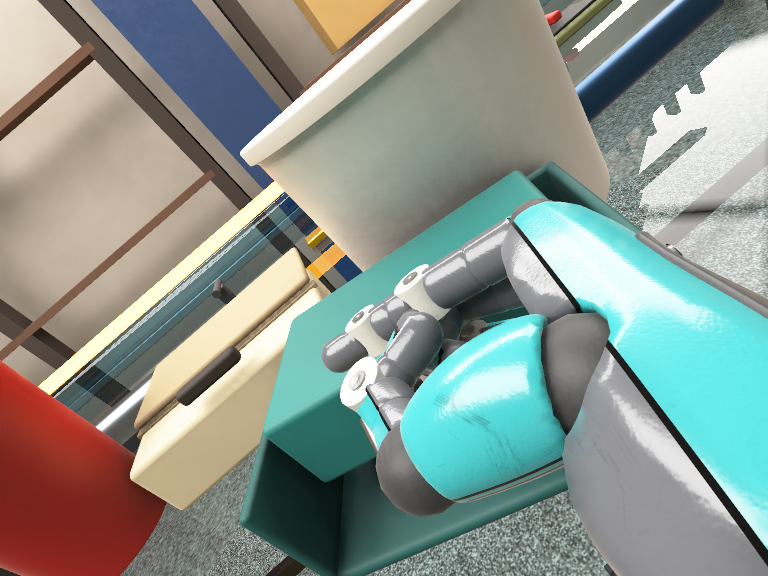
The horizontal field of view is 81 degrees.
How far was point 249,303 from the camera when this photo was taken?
0.347m

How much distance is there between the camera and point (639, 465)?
4.4 cm

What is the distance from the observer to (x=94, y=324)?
2.024 m

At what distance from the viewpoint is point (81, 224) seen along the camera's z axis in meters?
1.885

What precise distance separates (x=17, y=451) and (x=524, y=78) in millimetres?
334

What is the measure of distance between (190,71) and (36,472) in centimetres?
155.7

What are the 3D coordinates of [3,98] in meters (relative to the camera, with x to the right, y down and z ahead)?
(-1.426, -0.710, 1.683)

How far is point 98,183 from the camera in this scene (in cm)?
185.5

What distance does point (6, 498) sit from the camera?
0.249 metres

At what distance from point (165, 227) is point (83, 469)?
190.8cm

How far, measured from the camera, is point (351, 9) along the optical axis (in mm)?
1699

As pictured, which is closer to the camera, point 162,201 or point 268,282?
point 268,282

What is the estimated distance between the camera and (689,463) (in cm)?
4.1

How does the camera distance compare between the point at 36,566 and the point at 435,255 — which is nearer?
the point at 435,255

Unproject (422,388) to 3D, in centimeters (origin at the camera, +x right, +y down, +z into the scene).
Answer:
(0.6, 1.5, 6.8)

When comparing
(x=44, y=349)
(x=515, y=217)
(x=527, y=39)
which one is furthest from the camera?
(x=44, y=349)

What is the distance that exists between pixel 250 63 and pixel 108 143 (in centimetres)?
66.3

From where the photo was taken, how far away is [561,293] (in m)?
0.063

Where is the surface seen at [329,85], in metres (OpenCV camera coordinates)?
(-0.022, -0.081, 0.179)

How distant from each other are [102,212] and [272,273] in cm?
190.2

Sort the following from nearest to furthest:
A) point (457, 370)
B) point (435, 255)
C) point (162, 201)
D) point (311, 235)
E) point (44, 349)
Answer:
point (457, 370) < point (435, 255) < point (311, 235) < point (44, 349) < point (162, 201)

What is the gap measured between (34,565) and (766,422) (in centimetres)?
36.1

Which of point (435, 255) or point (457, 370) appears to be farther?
point (435, 255)
